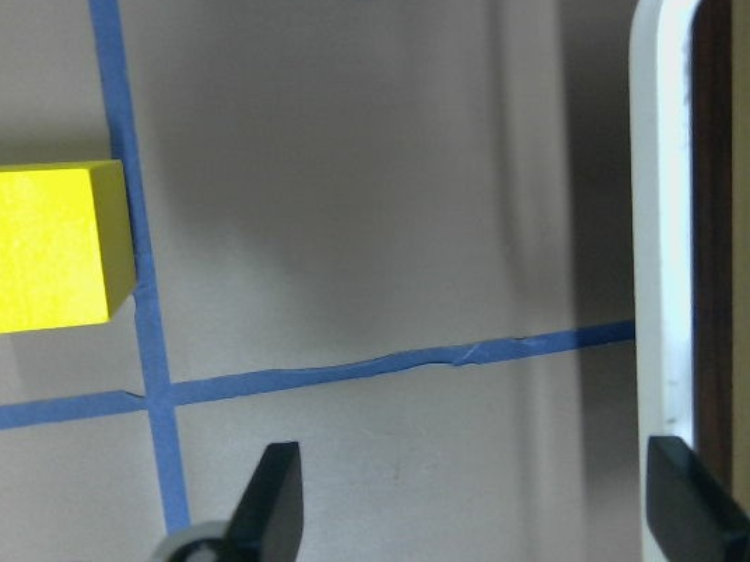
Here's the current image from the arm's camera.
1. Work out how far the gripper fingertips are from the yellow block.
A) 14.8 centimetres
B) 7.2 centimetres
A
